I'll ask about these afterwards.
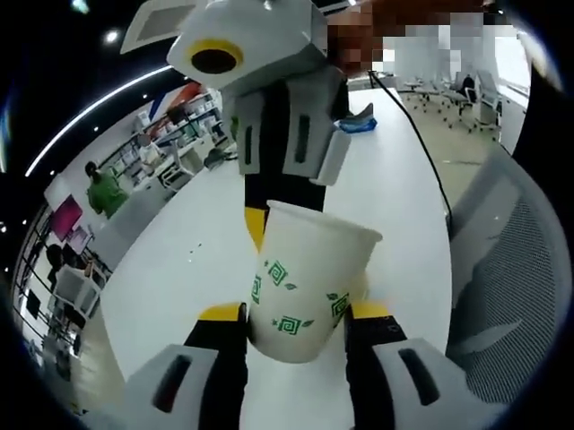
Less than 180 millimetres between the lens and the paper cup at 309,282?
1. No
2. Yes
2
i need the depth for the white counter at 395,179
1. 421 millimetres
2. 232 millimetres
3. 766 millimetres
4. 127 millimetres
1
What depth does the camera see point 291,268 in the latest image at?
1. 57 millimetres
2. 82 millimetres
2
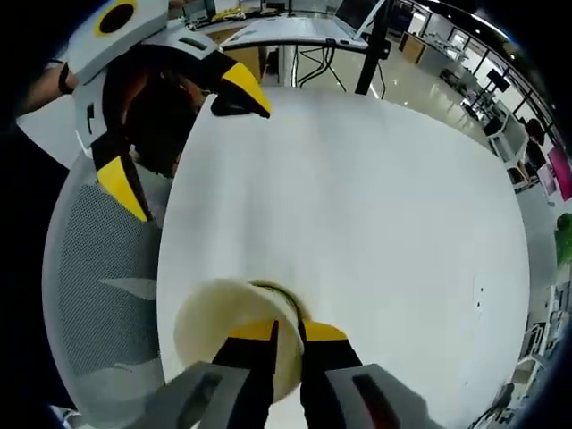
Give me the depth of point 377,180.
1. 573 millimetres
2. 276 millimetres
2
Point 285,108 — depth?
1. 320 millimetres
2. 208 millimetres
1
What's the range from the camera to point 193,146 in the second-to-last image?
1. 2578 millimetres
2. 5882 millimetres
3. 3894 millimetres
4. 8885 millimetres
1
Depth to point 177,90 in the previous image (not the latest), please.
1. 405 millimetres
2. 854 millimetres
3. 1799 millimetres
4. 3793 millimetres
4
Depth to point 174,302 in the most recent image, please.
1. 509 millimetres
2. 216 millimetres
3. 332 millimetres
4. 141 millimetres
2
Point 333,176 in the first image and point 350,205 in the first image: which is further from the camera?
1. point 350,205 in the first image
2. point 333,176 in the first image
1
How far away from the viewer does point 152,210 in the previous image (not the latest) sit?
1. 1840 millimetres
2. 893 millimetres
2
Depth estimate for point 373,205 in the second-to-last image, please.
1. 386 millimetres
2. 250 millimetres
1
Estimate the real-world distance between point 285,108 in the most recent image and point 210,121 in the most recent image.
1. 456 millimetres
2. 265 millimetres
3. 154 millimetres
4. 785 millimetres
3
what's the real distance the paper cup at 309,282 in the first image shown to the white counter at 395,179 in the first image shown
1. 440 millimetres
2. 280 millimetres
1
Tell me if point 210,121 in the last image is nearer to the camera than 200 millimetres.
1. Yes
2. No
2
